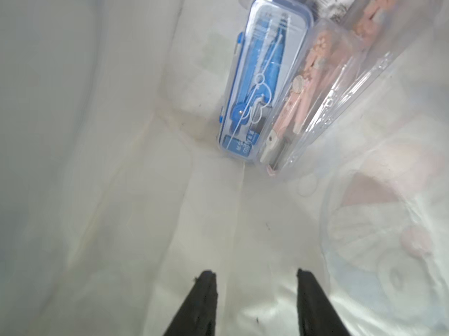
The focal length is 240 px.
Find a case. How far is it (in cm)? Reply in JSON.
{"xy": [279, 20], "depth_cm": 17.4}
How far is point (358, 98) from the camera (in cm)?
19.6
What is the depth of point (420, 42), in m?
0.16
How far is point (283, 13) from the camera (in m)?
0.17
